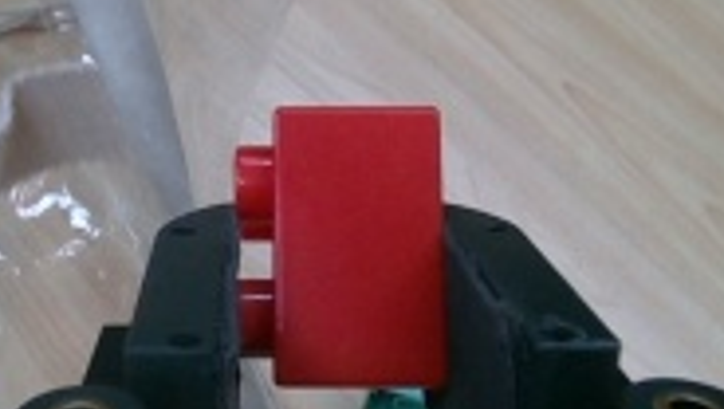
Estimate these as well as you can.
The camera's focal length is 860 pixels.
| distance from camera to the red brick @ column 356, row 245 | 9.7 centimetres |
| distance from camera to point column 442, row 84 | 37.1 centimetres |
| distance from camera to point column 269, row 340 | 9.7 centimetres |
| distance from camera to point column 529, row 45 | 38.6 centimetres |
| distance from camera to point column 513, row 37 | 38.7 centimetres |
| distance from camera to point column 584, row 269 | 33.3 centimetres |
